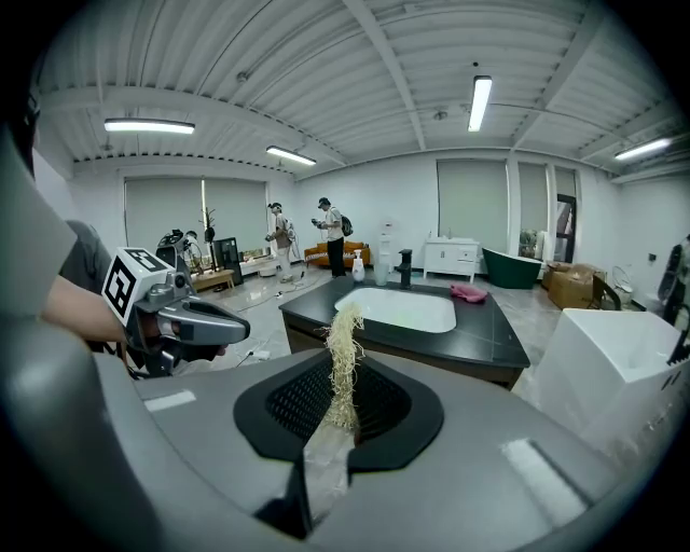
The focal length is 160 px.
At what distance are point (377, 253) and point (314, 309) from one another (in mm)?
3695

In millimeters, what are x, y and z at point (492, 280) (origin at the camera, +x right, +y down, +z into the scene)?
(2930, 214, 2583)

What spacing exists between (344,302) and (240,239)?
433.0 centimetres

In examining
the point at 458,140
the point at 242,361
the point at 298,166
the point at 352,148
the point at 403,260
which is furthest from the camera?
the point at 298,166

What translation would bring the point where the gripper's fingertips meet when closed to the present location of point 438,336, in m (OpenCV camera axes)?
(0.271, 0.136, 0.297)

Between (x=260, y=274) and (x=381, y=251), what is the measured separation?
3.075 metres

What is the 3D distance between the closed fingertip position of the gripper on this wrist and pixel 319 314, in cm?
47.8

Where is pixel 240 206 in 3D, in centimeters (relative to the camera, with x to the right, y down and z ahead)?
(-274.7, -168.8, 373.1)

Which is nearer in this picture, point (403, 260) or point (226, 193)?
point (403, 260)

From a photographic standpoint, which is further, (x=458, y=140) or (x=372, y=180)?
(x=372, y=180)

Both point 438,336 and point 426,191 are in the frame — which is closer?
point 438,336

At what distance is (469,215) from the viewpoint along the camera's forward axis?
2985mm

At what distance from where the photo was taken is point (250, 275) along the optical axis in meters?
3.975

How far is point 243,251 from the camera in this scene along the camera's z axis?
13.025 feet

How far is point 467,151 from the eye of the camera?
2589mm

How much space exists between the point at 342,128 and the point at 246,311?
3.515 metres

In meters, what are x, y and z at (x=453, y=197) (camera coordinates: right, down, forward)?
(2.429, -1.618, 3.073)

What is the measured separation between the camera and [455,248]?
110.75 inches

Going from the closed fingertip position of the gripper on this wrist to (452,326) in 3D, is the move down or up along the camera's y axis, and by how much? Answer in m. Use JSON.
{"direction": "down", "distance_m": 0.122}

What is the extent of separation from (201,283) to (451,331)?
3490 millimetres

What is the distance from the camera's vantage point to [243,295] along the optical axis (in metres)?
2.694

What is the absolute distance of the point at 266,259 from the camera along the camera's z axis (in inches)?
170.07

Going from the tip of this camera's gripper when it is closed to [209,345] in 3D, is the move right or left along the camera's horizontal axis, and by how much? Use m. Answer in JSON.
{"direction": "left", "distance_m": 0.156}

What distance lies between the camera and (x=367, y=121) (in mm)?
2209

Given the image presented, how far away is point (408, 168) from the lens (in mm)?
3311

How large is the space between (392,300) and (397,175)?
380.3 cm

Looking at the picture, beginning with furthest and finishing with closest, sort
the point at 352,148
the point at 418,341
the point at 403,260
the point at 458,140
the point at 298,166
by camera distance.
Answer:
the point at 298,166
the point at 352,148
the point at 458,140
the point at 403,260
the point at 418,341
